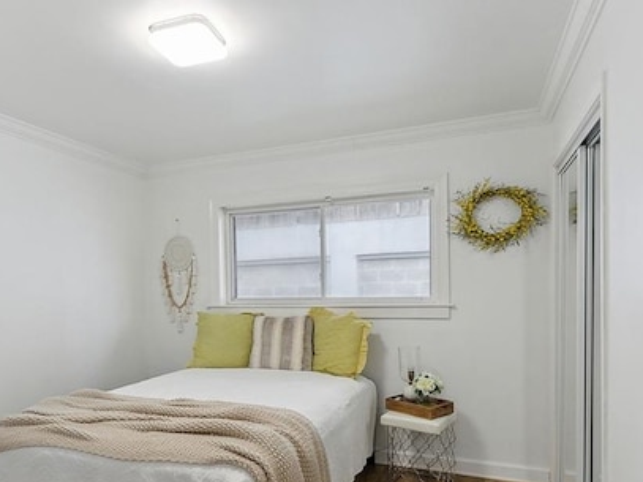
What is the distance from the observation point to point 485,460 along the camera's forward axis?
123 inches

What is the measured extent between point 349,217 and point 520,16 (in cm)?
188

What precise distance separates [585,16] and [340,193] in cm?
194

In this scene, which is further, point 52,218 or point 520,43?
point 52,218

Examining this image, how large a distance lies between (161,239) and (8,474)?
250cm

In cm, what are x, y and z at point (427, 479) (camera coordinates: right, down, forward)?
(71, 161, 308)

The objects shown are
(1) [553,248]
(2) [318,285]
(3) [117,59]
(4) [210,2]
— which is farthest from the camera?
(2) [318,285]

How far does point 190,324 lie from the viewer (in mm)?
3951

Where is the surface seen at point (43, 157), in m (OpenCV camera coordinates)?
(-1.96, -0.59, 3.17)

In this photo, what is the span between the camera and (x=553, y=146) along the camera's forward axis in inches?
121

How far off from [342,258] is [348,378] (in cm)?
102

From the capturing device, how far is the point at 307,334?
3.29 metres

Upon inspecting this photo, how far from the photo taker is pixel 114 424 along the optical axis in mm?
1924

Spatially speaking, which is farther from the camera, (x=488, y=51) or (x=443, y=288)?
(x=443, y=288)

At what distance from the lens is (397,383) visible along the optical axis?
10.9 feet

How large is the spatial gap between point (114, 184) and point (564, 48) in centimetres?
328

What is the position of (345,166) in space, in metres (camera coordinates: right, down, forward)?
(0.17, -0.56, 3.63)

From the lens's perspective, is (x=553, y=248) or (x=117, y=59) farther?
(x=553, y=248)

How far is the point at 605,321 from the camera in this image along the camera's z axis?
175cm

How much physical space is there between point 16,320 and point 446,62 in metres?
2.99

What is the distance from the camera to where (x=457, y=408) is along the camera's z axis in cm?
322

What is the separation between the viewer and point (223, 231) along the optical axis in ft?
13.0

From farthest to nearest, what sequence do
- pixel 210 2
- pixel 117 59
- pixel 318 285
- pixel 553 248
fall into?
1. pixel 318 285
2. pixel 553 248
3. pixel 117 59
4. pixel 210 2
